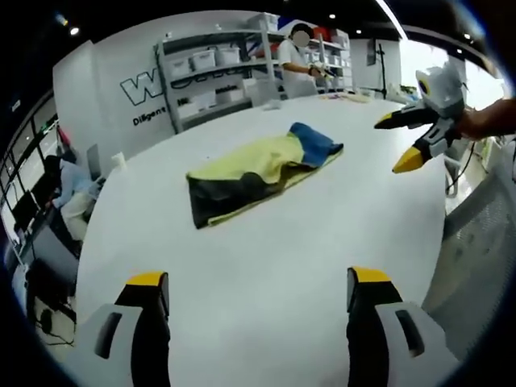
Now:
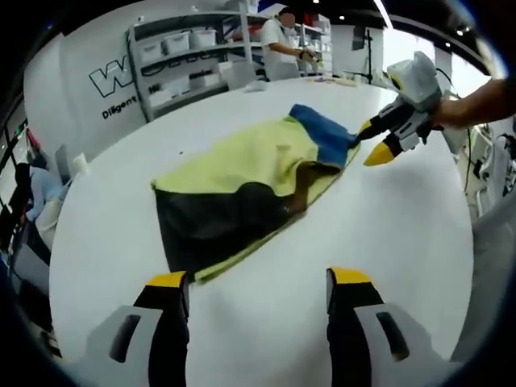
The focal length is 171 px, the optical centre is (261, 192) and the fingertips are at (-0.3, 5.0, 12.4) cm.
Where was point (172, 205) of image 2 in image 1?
[199, 187]
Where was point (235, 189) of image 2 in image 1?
[240, 177]
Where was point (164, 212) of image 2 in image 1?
[194, 191]
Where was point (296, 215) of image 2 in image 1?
[276, 193]
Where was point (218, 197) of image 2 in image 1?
[229, 182]
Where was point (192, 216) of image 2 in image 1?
[212, 191]
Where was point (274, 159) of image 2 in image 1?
[268, 161]
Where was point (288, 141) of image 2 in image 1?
[281, 150]
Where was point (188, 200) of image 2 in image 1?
[210, 183]
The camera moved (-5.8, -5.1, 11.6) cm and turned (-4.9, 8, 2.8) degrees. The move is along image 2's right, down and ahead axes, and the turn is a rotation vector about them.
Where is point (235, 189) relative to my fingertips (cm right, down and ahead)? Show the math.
Same point in image 1: (240, 177)
Lens distortion: small
Without the rotation = (240, 177) rotated by (4.9, -8, -2.8) degrees = (214, 163)
Shift in y = 163 - 189 = -26 px
Pixels from centre = 163 - 192 = -29 px
Depth = (focal length * move down - pixels from centre * move ahead) / shift = (171 * (-5.1) - (-29) * 11.6) / (-26) = (-872.1 - (-336.4)) / (-26) = -535.7 / (-26) = 20.6 cm
Right of the camera = (x - centre x) * depth / focal length = (235 - 261) * 20.6 / 171 = -3.1 cm
Down from the camera = (y - centre y) * depth / focal length = (189 - 192) * 20.6 / 171 = -0.4 cm
From the fingertips = (right, down, depth) - fingertips = (-3.1, -0.4, 20.6) - (-0.3, 5.0, 12.4) = (-2.8, -5.4, 8.2) cm
Between the fingers? no
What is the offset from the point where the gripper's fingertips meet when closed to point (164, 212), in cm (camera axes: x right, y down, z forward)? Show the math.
Same point in image 1: (194, 191)
Lens distortion: too large to triangulate
Depth by eye ~ 20.0 cm
Right of the camera ~ -12.7 cm
Down from the camera ~ 2.6 cm
From the fingertips = (right, down, depth) - fingertips = (-12.7, 2.6, 20.0) - (-0.3, 5.0, 12.4) = (-12.4, -2.4, 7.6) cm
Between the fingers? no
